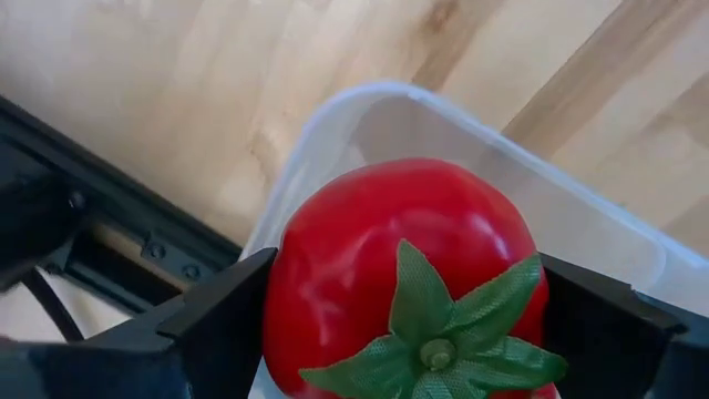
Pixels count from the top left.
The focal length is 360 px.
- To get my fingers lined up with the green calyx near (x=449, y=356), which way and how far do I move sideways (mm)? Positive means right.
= 7
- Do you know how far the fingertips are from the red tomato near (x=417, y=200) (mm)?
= 38
